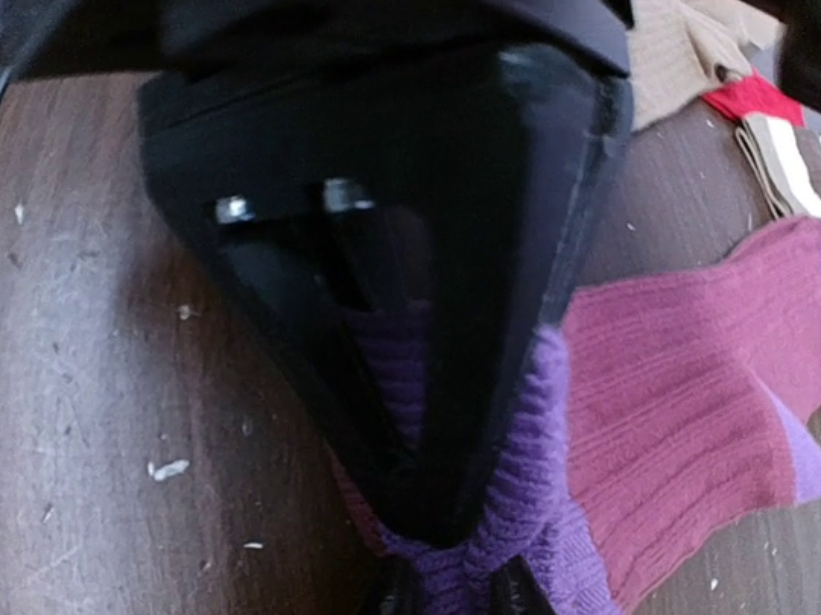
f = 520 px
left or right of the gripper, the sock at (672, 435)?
right

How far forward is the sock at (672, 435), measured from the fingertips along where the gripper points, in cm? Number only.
4.1

